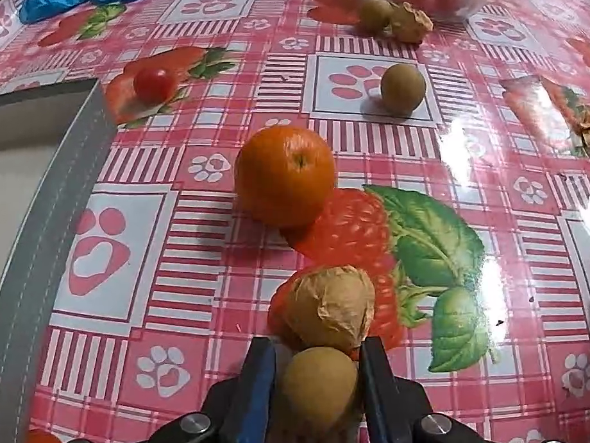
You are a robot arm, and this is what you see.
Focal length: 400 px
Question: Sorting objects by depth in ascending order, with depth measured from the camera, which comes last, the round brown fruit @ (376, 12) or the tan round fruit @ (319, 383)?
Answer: the round brown fruit

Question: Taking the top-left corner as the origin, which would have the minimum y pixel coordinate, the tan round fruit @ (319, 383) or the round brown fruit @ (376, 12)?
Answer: the round brown fruit

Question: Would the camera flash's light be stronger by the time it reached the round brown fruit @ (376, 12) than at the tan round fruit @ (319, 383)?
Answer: no

